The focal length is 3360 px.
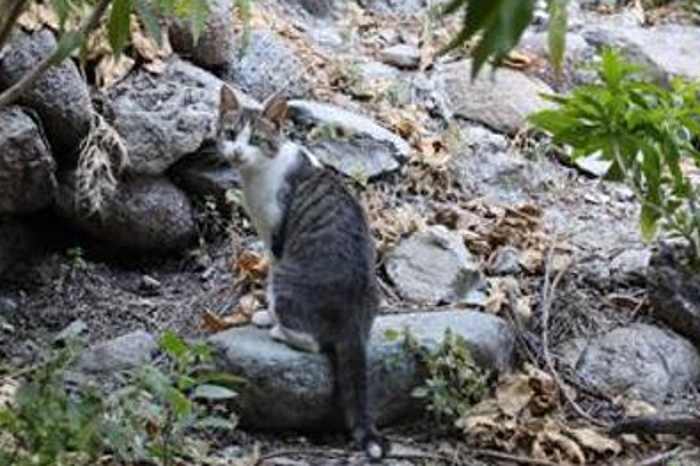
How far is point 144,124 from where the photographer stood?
1349 cm

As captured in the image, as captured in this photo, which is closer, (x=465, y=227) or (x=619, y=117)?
(x=619, y=117)

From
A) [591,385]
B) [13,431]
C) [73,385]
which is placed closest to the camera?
[13,431]

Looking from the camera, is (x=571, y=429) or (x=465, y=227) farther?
(x=465, y=227)

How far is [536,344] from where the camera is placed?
40.6ft

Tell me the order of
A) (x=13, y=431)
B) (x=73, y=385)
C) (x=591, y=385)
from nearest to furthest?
(x=13, y=431), (x=73, y=385), (x=591, y=385)

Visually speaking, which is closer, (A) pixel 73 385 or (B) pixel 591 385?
(A) pixel 73 385

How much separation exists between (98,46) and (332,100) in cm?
180

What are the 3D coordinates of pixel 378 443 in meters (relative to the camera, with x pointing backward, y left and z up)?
(-10.71, -0.09, -0.67)

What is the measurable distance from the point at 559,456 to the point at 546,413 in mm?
709

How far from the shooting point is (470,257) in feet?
43.7

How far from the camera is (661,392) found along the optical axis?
1226cm

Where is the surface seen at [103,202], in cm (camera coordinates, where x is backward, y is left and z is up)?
(-1329, 98, 12)

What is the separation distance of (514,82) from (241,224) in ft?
7.17

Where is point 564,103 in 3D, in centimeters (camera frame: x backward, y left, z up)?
(-887, -56, 34)

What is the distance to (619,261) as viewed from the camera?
534 inches

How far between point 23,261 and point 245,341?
2366mm

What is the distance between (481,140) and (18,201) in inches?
107

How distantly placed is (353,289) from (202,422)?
8.71 ft

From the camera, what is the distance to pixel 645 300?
13035mm

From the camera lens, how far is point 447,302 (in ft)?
42.2

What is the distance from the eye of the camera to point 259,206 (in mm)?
12597

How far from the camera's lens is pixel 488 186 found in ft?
47.9
